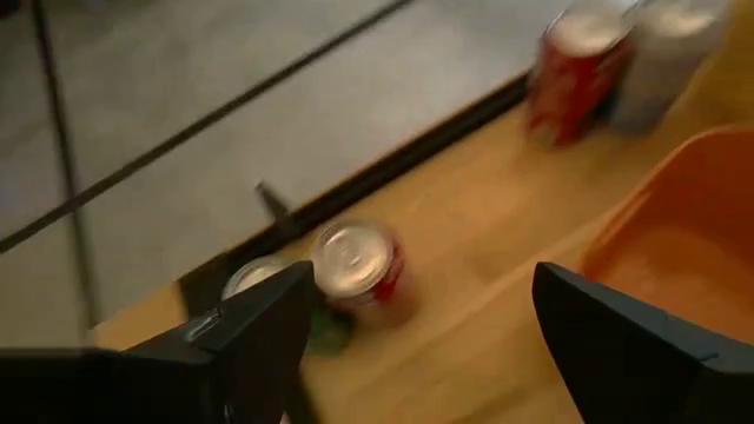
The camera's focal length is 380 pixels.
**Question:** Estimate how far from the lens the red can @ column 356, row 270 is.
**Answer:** 0.256 meters.

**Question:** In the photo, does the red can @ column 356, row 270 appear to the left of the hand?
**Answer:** Yep.

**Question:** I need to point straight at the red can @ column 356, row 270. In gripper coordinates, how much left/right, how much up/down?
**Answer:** Left by 0.027 meters; down by 0.066 meters.

